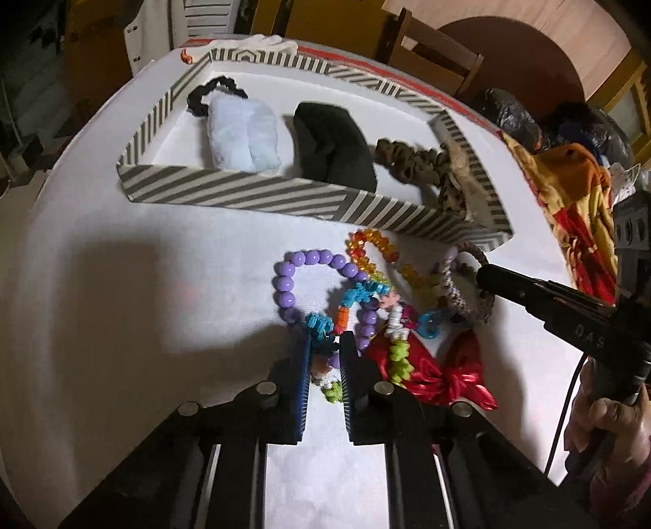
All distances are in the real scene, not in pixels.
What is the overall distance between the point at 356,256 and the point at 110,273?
162 mm

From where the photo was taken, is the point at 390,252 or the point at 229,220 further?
the point at 390,252

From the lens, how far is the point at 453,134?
285 millimetres

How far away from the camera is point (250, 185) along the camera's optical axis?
14.0 cm

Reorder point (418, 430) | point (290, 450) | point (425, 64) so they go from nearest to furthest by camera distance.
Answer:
point (418, 430) < point (290, 450) < point (425, 64)

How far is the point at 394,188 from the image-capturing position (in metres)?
0.219

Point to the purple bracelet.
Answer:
(285,281)

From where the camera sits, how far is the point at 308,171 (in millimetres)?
169

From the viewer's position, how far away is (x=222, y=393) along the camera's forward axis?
112mm

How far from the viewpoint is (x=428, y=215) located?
0.171m

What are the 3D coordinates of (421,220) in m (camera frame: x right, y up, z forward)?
(0.070, 0.033, 0.177)

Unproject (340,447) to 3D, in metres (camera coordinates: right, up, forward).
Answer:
(0.008, -0.103, 0.117)

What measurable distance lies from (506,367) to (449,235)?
13.7 cm

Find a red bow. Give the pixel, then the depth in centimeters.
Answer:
[446, 368], 14.4 centimeters

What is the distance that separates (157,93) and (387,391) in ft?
1.117

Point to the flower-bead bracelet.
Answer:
(359, 291)

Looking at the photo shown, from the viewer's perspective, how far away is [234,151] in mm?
141

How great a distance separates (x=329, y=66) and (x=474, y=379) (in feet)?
1.166

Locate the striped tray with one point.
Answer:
(259, 199)

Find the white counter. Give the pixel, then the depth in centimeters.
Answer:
(119,327), 10.5 centimeters

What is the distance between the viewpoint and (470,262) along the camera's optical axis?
8.45 inches

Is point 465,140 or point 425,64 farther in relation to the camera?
point 425,64
